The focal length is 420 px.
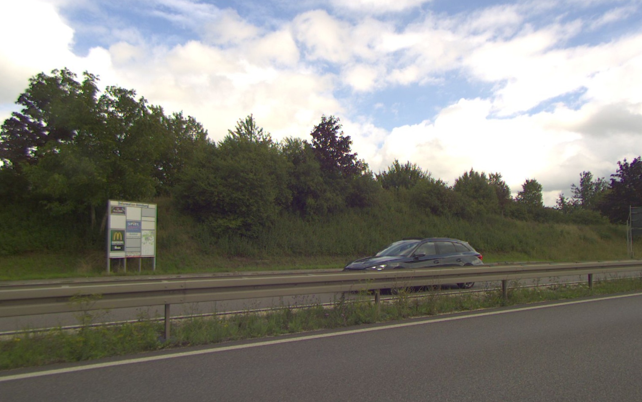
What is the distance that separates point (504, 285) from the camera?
427 inches

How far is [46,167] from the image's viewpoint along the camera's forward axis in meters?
20.9

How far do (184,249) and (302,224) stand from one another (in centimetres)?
906

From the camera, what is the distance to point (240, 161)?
1022 inches

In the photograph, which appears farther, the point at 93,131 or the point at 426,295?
the point at 93,131

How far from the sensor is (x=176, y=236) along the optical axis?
24.4m

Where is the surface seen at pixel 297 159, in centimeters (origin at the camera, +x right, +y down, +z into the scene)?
(-192, -315, 3351)

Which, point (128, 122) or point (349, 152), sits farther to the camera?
point (349, 152)

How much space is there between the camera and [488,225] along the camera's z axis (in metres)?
40.8

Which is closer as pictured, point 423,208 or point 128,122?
point 128,122

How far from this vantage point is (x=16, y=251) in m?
19.4

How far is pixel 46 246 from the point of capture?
2011 centimetres

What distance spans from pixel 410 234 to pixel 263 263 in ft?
47.8

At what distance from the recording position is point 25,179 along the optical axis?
71.5 feet

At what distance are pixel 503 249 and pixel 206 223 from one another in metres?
27.0

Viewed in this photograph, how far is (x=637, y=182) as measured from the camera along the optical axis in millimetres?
47683

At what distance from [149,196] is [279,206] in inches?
440

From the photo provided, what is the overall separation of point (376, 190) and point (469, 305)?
2956cm

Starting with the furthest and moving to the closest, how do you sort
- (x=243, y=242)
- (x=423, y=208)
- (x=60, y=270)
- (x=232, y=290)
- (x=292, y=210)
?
(x=423, y=208) > (x=292, y=210) > (x=243, y=242) > (x=60, y=270) > (x=232, y=290)

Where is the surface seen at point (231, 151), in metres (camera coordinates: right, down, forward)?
(-6.11, -3.19, 28.27)

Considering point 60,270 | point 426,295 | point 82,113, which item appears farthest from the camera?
point 82,113

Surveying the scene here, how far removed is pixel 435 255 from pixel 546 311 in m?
4.06

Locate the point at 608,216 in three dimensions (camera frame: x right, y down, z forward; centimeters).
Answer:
(3436, 179, 5116)
